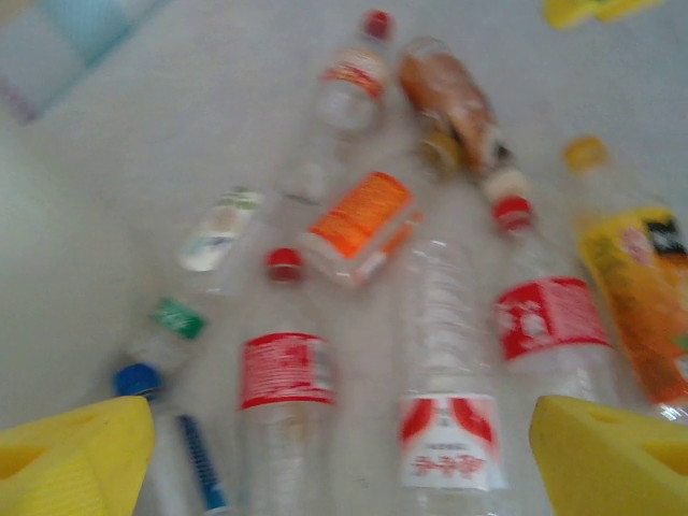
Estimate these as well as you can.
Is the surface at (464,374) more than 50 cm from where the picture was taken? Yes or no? No.
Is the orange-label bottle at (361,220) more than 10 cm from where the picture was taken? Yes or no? Yes.
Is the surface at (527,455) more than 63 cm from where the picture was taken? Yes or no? No.
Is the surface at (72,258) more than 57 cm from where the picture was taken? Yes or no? No.
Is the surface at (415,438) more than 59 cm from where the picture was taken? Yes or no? No.
